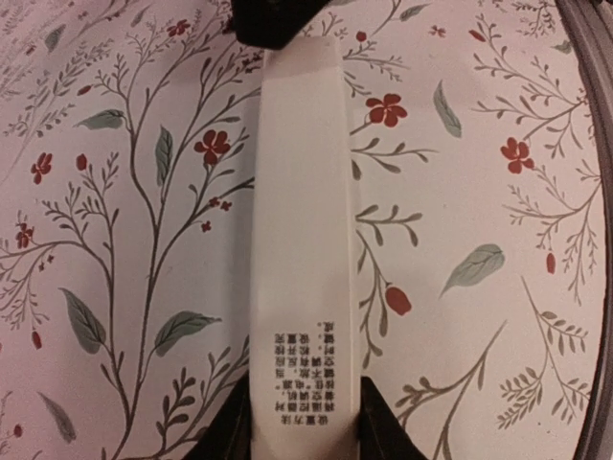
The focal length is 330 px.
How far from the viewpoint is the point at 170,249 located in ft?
0.37

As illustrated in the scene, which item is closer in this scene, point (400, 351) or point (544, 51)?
point (400, 351)

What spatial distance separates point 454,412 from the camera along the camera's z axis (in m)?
0.09

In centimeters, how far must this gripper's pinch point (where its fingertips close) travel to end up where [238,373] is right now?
2.3

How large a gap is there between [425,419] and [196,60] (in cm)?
18.1

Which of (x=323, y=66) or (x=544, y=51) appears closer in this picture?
(x=323, y=66)

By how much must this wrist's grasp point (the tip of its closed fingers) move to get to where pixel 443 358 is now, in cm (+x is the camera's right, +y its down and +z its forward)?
(4.8, -0.6, 0.6)

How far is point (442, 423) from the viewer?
9.2 cm

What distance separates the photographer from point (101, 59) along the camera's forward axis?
14.7 cm

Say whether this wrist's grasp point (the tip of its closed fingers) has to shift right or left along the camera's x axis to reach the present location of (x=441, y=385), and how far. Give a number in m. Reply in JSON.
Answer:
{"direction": "right", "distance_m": 0.047}

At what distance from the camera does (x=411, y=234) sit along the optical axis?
0.11 m

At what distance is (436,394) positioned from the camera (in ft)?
0.31

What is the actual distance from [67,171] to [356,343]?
145 millimetres

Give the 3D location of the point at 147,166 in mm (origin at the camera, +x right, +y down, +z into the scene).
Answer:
(-65, -25, 124)

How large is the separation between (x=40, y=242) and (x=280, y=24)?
5.29 inches

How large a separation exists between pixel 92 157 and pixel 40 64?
0.12 meters

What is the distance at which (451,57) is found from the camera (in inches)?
5.48

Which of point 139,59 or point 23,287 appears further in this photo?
point 139,59

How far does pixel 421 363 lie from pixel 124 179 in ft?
0.44

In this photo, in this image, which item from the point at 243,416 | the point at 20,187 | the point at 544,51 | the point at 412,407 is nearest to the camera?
the point at 243,416

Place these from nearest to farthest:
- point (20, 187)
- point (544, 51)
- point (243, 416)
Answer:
point (243, 416)
point (20, 187)
point (544, 51)

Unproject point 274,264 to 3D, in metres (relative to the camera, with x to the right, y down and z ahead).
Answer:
(-0.008, 0.010, 0.084)

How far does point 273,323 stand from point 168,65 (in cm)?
13.6

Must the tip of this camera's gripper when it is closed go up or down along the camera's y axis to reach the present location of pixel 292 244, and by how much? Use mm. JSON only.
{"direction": "up", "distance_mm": 47}

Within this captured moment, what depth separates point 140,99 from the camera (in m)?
0.14

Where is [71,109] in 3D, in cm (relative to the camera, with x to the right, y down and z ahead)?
(-12.4, -6.2, 13.7)

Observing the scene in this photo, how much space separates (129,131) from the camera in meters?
0.13
